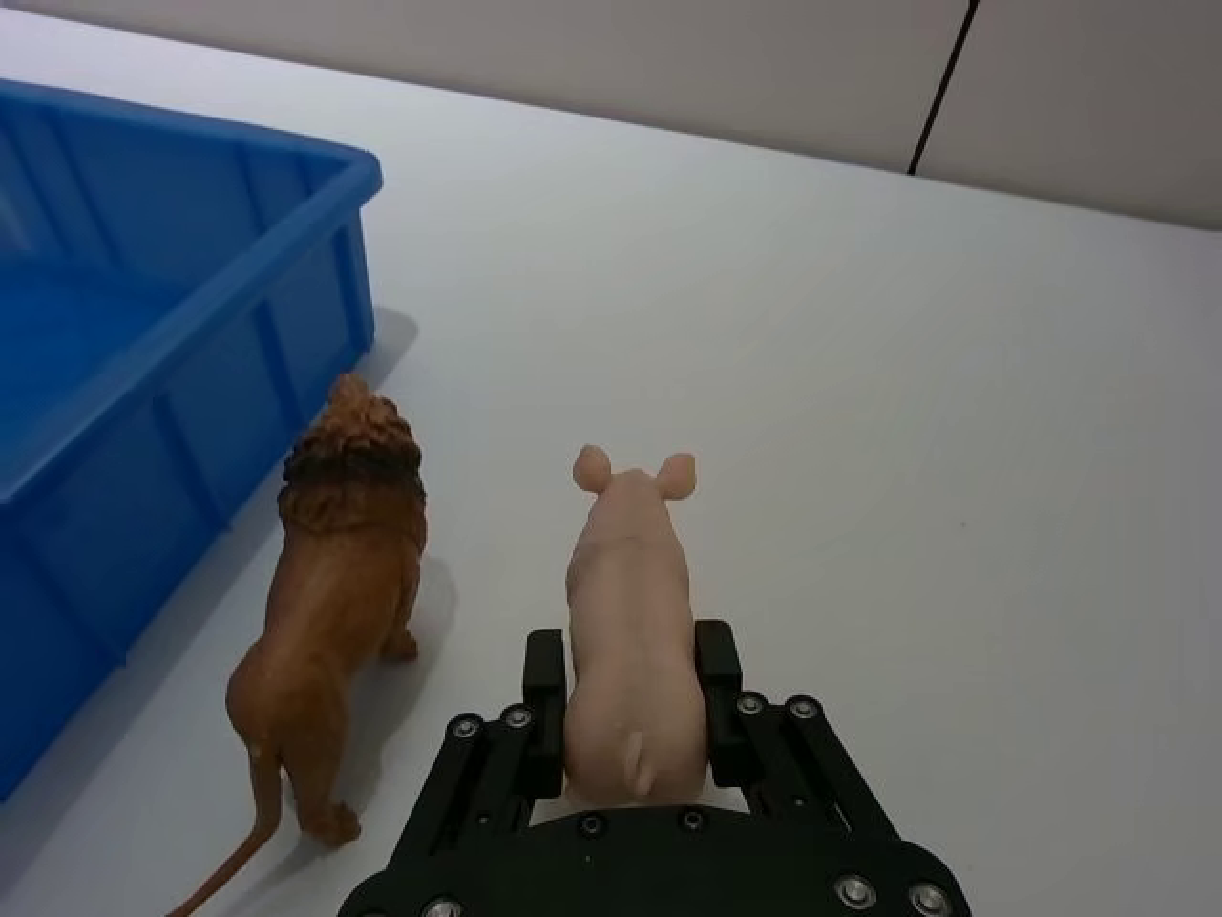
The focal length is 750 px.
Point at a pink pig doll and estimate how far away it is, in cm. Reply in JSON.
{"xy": [629, 593], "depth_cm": 16.3}
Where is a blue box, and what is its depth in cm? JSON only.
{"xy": [287, 174], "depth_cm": 26.4}
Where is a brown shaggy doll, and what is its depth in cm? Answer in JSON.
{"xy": [342, 593], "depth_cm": 16.1}
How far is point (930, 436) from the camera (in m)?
0.293
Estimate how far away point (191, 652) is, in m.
0.201
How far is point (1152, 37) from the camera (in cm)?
39.4
